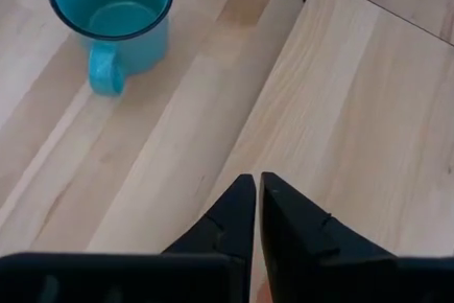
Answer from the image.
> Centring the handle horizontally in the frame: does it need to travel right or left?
right
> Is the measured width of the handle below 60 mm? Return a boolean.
True
